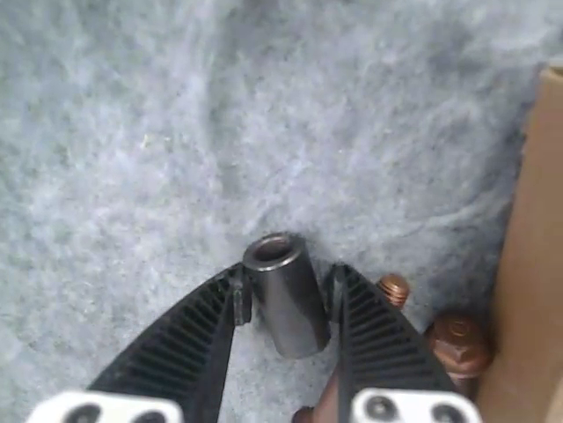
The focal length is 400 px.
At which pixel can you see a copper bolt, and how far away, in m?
(457, 346), 0.119 m

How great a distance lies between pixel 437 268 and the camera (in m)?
0.125

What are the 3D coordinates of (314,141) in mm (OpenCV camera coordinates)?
(7, -19, 108)

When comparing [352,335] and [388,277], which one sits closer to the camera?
[352,335]

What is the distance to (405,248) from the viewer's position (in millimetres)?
122

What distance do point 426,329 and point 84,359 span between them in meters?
0.117

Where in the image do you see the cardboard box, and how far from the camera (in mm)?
(532, 221), 97 mm

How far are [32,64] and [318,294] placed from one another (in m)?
0.095

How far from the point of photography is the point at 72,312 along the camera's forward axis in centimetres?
12.8

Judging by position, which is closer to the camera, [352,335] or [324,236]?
[352,335]

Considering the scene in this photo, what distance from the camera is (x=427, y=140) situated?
109 millimetres

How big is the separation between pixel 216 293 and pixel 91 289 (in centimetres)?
4.5

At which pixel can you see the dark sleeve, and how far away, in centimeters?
(290, 312), 11.1 centimeters

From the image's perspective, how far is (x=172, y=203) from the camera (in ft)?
0.373

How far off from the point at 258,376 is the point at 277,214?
0.064m

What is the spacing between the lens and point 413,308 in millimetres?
131

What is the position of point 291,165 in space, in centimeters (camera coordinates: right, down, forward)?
(0.0, -1.3, 11.0)

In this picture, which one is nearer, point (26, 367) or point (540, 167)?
point (540, 167)

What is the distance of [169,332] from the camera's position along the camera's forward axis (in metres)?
0.094

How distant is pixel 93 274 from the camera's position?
0.123 metres
